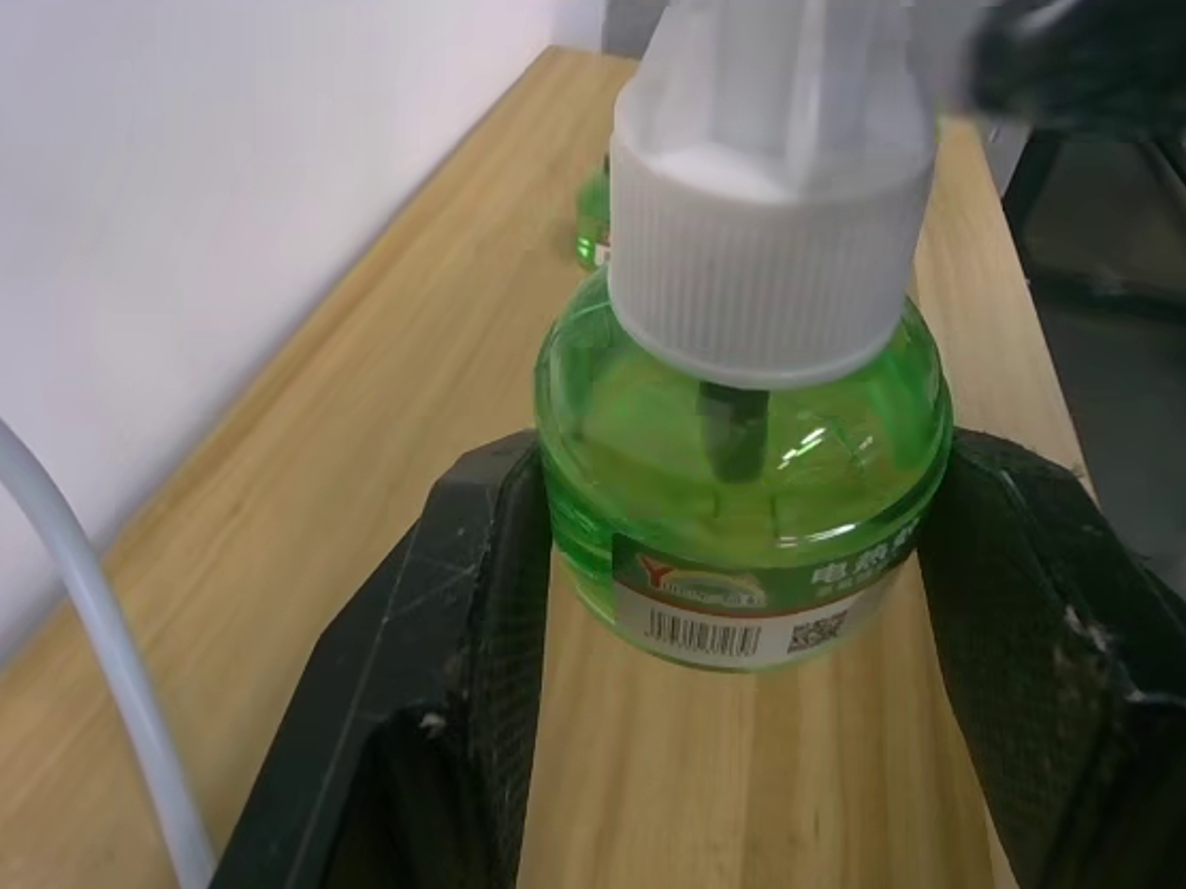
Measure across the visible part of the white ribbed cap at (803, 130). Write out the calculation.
True size ≈ 2.3 cm
Endpoints: (615, 130), (933, 130)
Size in pixels = 933 - 615 = 318 px
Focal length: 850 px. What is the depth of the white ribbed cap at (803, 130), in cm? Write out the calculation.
Depth = focal length × true size / size in pixels = 850 × 2.3 / 318 = 6.1 cm
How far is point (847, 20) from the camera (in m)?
0.055
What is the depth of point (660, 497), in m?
0.076
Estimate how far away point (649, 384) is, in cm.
7.4
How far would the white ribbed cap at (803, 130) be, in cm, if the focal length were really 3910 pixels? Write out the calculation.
Depth = focal length × true size / size in pixels = 3910 × 2.3 / 318 = 28.3 cm
